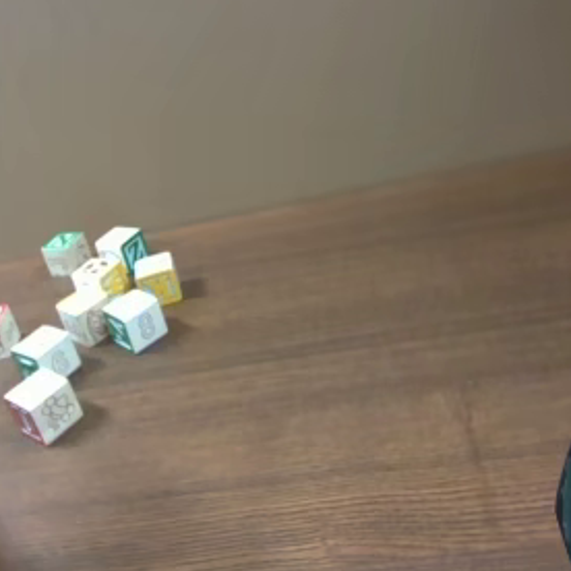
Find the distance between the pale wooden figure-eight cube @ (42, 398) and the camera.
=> 39.6 cm
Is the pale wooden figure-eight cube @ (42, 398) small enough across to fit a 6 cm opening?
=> Yep
